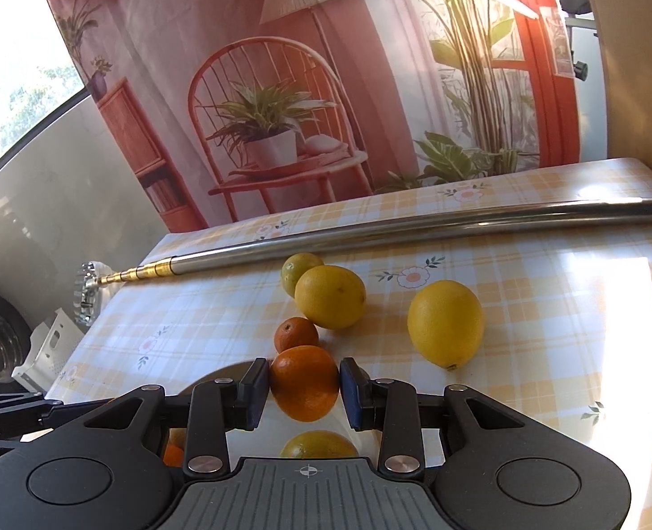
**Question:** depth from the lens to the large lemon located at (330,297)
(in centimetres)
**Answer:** 26.3 cm

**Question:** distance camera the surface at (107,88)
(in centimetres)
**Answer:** 73.8 cm

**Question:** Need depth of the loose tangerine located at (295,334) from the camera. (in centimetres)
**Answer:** 26.4 cm

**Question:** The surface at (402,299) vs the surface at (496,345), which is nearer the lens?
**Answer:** the surface at (496,345)

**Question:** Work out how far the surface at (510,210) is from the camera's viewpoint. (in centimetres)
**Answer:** 29.6 cm

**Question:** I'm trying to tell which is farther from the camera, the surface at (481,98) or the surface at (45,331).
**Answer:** the surface at (45,331)

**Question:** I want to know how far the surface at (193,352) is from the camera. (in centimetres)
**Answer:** 33.0 cm

